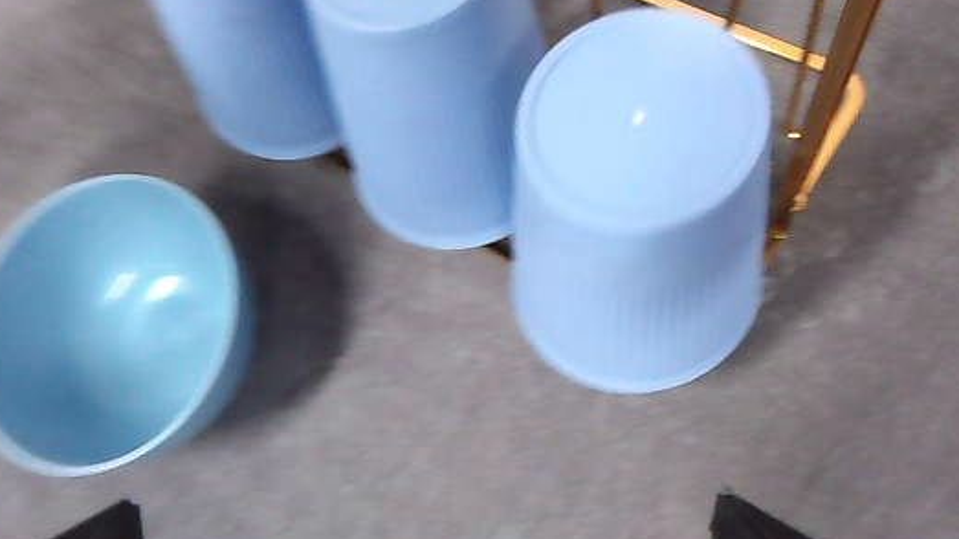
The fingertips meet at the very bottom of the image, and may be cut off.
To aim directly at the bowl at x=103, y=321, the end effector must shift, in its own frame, down.
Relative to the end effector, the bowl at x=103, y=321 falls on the left.
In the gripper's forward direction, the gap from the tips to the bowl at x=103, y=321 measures 9.5 in.
